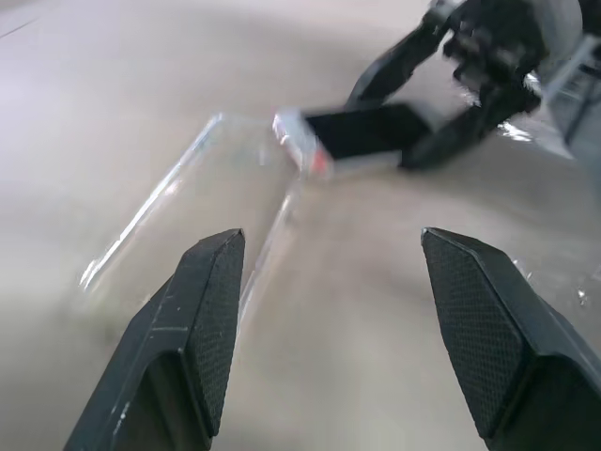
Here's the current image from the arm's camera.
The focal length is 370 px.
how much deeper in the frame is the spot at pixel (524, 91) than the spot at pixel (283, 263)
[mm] about 33 millimetres
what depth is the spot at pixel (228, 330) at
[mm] about 80 millimetres
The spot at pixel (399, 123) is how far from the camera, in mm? about 227 millimetres
